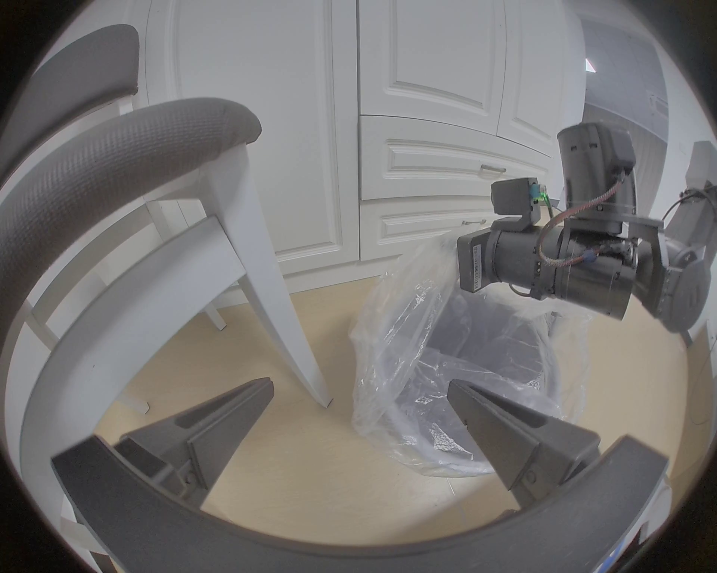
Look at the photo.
**Question:** How distant is the point at <455, 138> from the point at <183, 318> in centimetres? Roughly is fine. Reply in plain English.
**Answer:** The distance is about 57 cm.

**Question:** Find the distance between the point at <215, 273> and the camera. In centimetres, please. Roughly is fine. Reply in plain English.
**Answer:** Somewhere near 9 cm.

**Question:** Is the distance from the camera to the point at <498, 146> greater than the distance to the point at <488, 407>? Answer yes or no.
**Answer:** Yes

**Question:** Need depth of the point at <523, 221> from the camera. In centimetres, please. Roughly is fine. Reply in plain English.
**Answer:** I'd say 12 cm.

